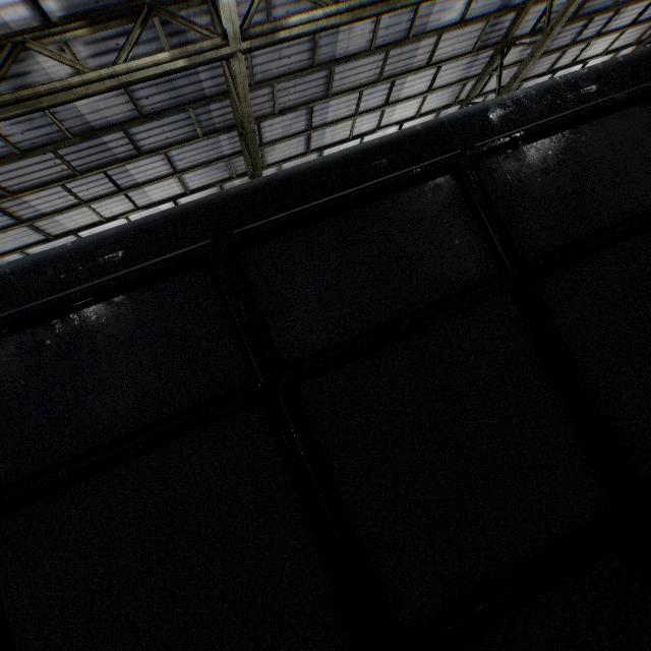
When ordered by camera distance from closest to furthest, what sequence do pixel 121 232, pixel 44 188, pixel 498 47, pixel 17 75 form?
pixel 121 232
pixel 17 75
pixel 44 188
pixel 498 47

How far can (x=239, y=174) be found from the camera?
970 centimetres

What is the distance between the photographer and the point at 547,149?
2.69m

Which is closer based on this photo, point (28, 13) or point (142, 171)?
point (28, 13)

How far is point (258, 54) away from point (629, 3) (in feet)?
37.7

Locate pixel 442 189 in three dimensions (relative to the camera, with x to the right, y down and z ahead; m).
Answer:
(0.92, -1.06, 2.54)

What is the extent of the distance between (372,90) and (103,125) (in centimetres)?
651

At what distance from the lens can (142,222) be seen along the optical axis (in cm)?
223

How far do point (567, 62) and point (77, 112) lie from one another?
587 inches

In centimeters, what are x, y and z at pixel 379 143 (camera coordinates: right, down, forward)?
(42, -139, 249)

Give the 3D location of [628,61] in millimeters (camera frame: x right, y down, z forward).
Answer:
(2635, -2298, 2834)

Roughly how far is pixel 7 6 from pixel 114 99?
5.78 feet

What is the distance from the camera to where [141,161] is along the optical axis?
775cm

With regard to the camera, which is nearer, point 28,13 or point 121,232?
point 121,232

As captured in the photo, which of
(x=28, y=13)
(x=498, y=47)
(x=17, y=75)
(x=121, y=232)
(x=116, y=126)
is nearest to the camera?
(x=121, y=232)

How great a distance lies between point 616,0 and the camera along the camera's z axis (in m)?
9.28

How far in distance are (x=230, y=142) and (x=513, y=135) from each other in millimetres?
7659

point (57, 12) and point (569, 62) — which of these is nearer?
point (57, 12)

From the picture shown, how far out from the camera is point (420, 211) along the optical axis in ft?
8.21

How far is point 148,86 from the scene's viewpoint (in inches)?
243

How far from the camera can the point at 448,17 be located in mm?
7484

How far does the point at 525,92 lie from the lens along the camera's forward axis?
2686 mm

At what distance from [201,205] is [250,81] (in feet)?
21.0
